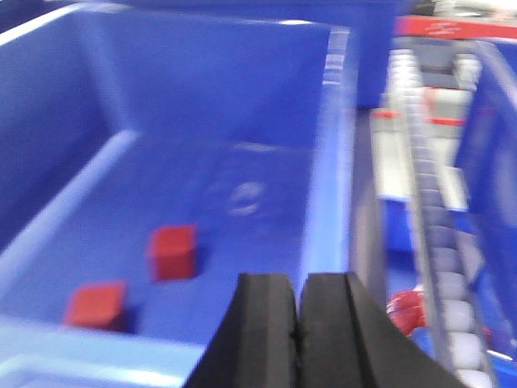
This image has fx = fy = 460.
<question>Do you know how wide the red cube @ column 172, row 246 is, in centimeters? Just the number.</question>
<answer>4.1</answer>
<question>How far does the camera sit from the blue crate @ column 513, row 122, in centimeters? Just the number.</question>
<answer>38.5</answer>
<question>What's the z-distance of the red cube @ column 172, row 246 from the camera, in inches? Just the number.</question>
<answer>16.3</answer>
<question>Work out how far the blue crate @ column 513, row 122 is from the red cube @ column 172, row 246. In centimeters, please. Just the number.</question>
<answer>31.1</answer>
